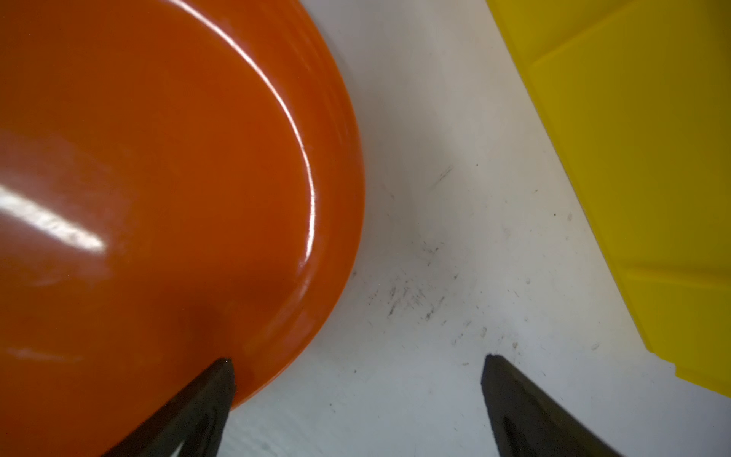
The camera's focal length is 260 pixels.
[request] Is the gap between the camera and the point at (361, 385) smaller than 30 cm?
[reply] yes
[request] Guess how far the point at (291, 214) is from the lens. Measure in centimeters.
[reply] 10.8
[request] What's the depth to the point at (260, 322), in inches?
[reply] 4.1
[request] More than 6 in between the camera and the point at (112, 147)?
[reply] no
